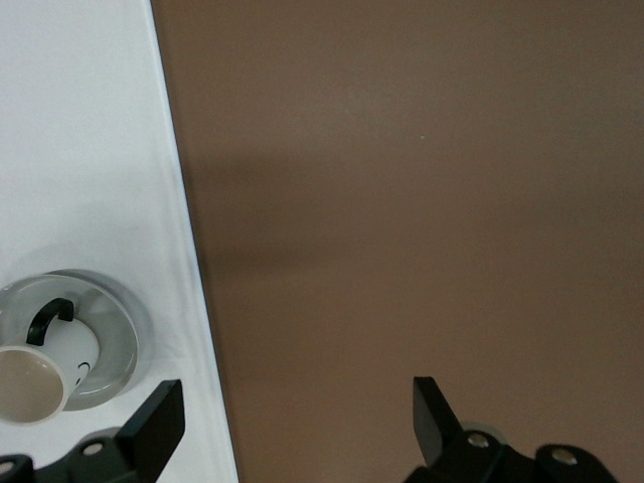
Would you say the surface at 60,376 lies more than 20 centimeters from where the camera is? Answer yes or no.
yes
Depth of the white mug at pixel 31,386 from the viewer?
43.0 centimeters
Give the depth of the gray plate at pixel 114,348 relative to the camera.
49.3 centimeters
